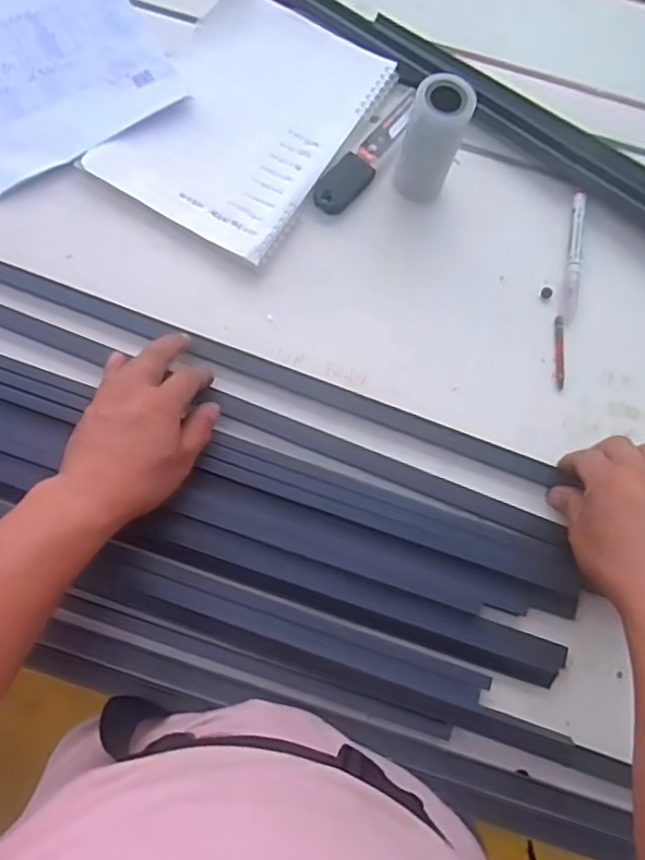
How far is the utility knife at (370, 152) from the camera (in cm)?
60.5
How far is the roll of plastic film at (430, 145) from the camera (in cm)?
56.0
